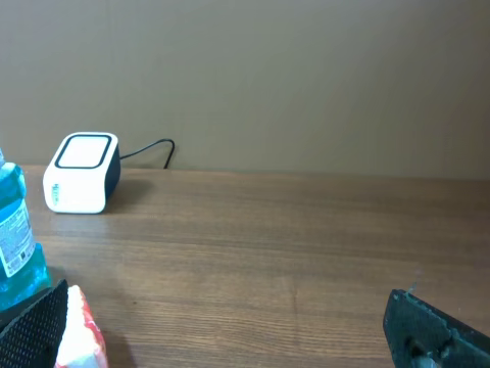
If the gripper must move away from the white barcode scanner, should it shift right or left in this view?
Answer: right
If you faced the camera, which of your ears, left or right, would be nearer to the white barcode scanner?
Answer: right
